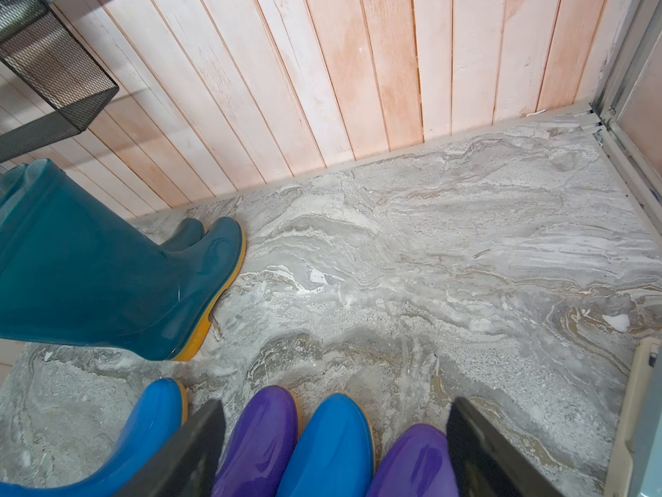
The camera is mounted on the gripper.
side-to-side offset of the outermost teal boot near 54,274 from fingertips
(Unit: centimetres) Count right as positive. -29.3
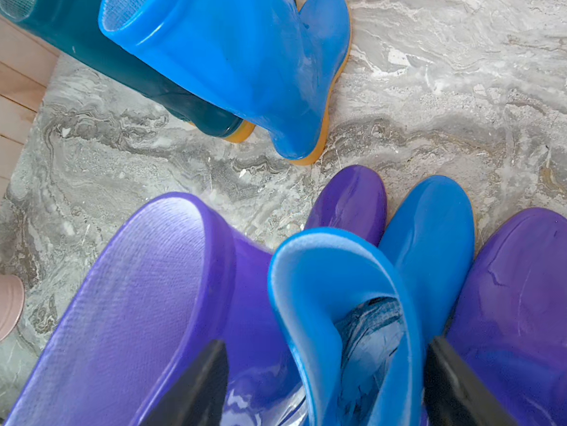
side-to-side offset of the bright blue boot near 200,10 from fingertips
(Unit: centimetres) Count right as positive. -8.0
